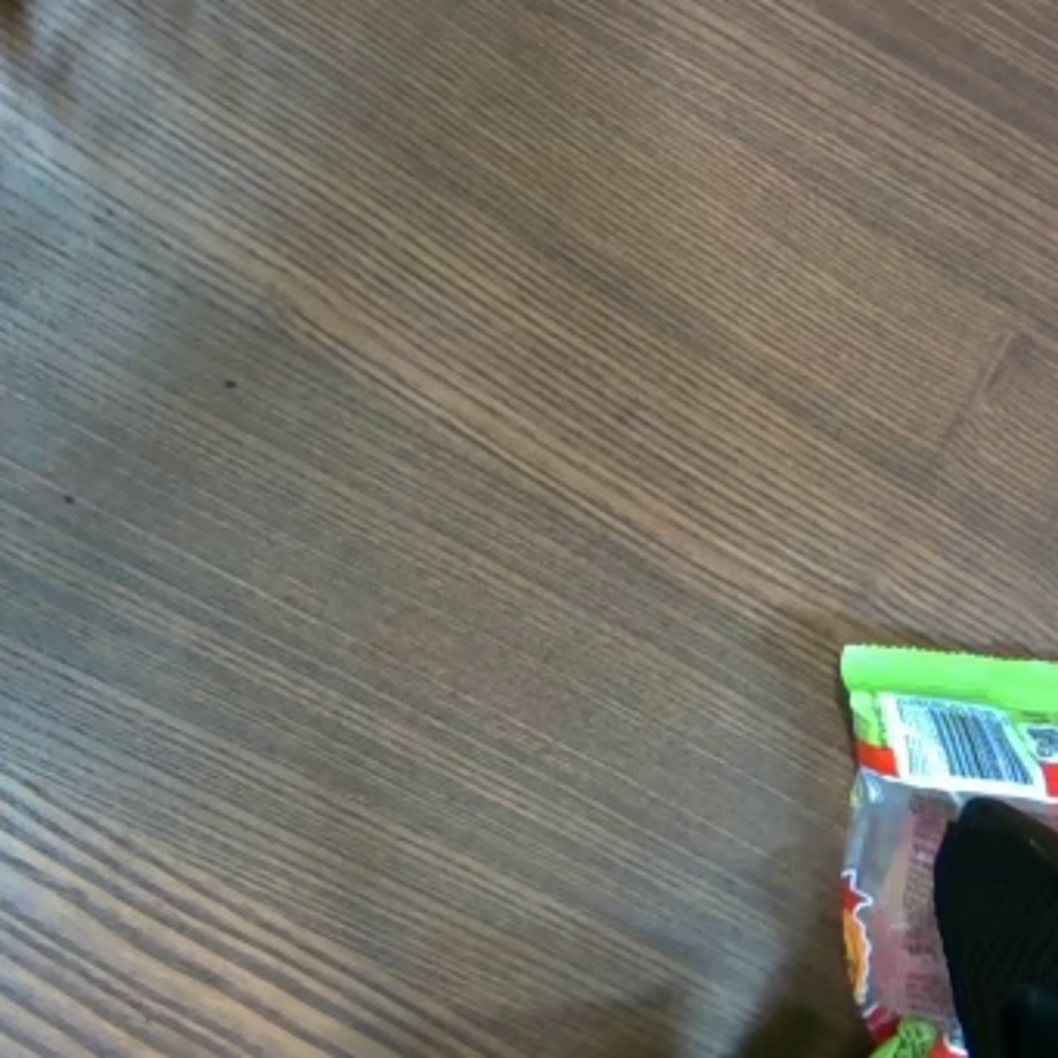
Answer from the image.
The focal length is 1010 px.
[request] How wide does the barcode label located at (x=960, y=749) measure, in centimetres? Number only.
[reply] 2
